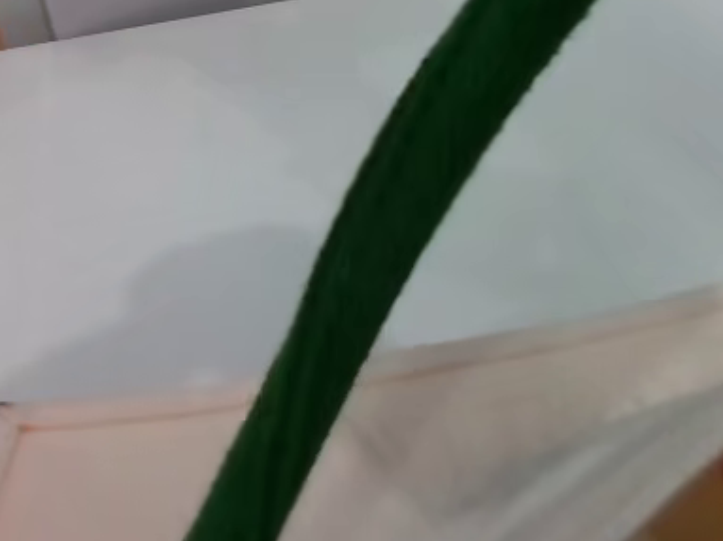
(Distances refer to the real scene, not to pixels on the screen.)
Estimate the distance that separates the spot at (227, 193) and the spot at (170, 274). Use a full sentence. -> The distance of the spot at (227, 193) from the spot at (170, 274) is about 5.8 cm.
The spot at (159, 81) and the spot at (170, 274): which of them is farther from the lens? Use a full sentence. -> Of the spot at (159, 81) and the spot at (170, 274), the more distant from the viewpoint is the spot at (159, 81).
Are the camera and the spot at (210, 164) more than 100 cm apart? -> No.
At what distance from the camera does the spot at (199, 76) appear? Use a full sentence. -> As far as I can tell, the spot at (199, 76) is 60.8 cm from the camera.
